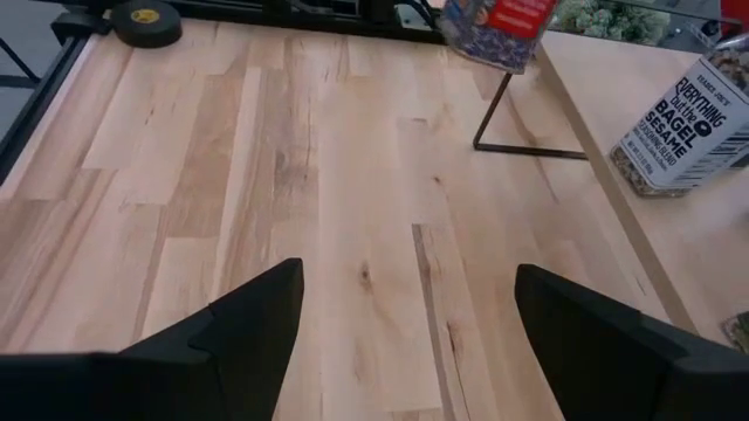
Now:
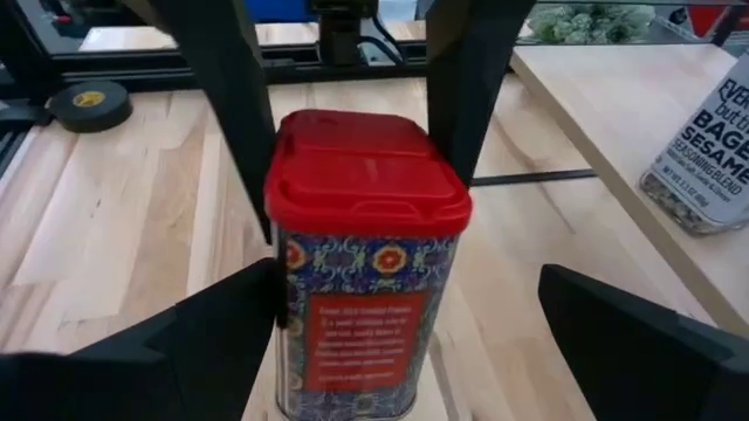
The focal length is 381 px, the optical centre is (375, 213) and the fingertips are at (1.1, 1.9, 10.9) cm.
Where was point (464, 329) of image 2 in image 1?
[450, 262]
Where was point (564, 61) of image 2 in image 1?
[577, 49]
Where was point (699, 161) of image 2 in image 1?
[653, 139]
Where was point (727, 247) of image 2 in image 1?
[664, 211]
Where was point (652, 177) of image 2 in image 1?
[620, 149]
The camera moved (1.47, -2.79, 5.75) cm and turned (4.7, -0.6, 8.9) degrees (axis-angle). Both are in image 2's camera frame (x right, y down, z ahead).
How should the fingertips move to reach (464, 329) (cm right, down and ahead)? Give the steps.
In image 1: (450, 262)
Lens distortion: small
Without the rotation = (450, 262) rotated by (-4.7, 0.6, -8.9) degrees = (464, 281)
Disparity in y = 281 - 329 = -48 px
Pixels from centre = 281 - 213 = 68 px
Depth = (focal length * move down - pixels from centre * move ahead) / disparity = (381 * (-2.79) - 68 * 5.75) / (-48) = (-1062.99 - 391) / (-48) = -1453.99 / (-48) = 30.3 cm
Right of the camera = (x - centre x) * depth / focal length = (464 - 375) * 30.3 / 381 = 7.1 cm
Down from the camera = (y - centre y) * depth / focal length = (329 - 213) * 30.3 / 381 = 9.2 cm
From the fingertips = (right, down, depth) - fingertips = (7.1, 9.2, 30.3) - (1.1, 1.9, 10.9) = (6.0, 7.3, 19.4) cm
Would the fingertips close on that exact spot? no
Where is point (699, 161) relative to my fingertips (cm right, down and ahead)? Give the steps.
In image 1: (653, 139)
Lens distortion: small
Without the rotation = (653, 139) rotated by (-4.7, 0.6, -8.9) degrees = (642, 129)
Disparity in x = 642 - 699 = -57 px
Pixels from centre = 642 - 375 = 267 px
Depth = (focal length * move right - pixels from centre * move ahead) / disparity = (381 * 1.47 - 267 * 5.75) / (-57) = (560.07 - 1535.25) / (-57) = -975.18 / (-57) = 17.1 cm
Right of the camera: about 14.7 cm
Down from the camera: about -2.4 cm
From the fingertips = (right, down, depth) - fingertips = (14.7, -2.4, 17.1) - (1.1, 1.9, 10.9) = (13.6, -4.3, 6.2) cm
Would the fingertips close on that exact spot? no
